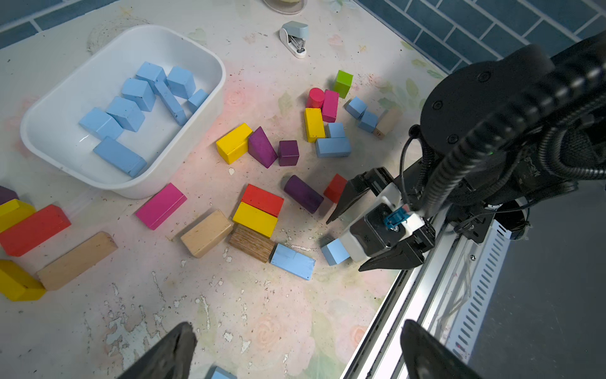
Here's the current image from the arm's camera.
If the white tub @ (53, 136) is the target, which direction of camera turn would correct the aim, left or right?

left

If the gripper closed right now aiming at the yellow rectangular brick @ (232, 145), on which side of the gripper, from the camera's view, would the yellow rectangular brick @ (232, 145) be left behind, right or left?

left

To line up the gripper with the yellow rectangular brick @ (232, 145), which way, left or right, should the gripper be moved in the camera's view?

left

Would the right arm have the shorter reach to the white tub @ (53, 136), if arms stood at the photo's left and right edges?

no

